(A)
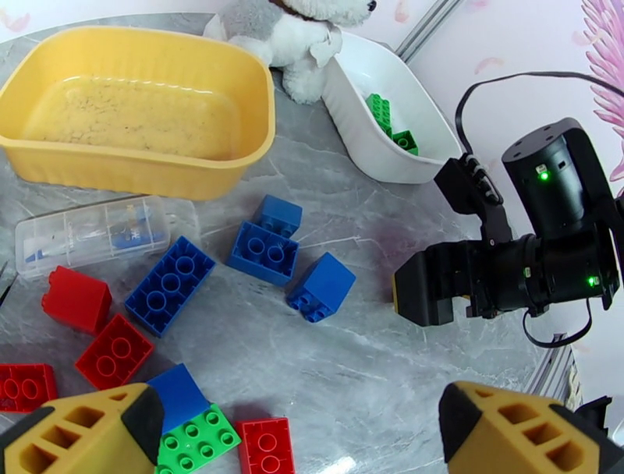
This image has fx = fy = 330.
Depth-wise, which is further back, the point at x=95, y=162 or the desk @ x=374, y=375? The desk @ x=374, y=375.
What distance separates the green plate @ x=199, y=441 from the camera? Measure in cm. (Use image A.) 16.6 cm.
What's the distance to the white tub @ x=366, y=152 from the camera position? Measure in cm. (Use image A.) 33.6 cm.
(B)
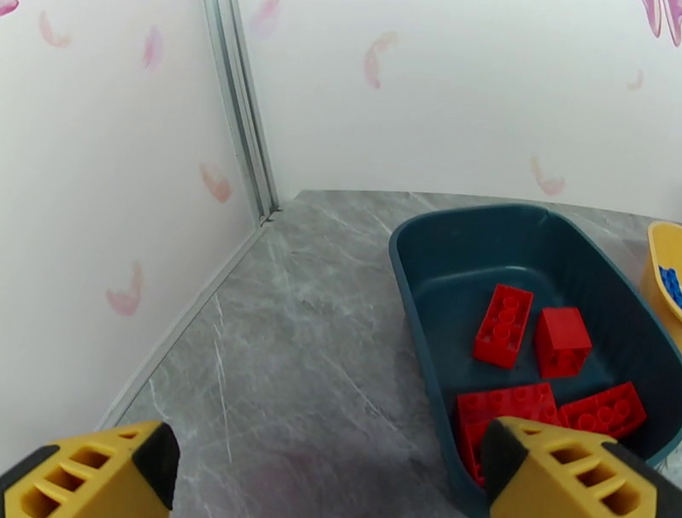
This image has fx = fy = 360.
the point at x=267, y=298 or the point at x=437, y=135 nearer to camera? The point at x=267, y=298.
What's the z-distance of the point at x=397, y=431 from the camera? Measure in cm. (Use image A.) 24.6 cm.
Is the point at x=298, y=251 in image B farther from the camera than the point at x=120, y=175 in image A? Yes.
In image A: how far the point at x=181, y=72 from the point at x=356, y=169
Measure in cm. 22.1 cm.
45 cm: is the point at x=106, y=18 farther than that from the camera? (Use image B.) No.
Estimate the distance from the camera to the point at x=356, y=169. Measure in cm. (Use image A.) 36.2 cm.
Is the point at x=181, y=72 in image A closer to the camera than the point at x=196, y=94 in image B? Yes.
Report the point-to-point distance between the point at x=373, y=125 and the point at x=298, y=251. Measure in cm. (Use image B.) 19.4 cm.
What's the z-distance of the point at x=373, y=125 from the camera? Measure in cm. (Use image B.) 44.2 cm.
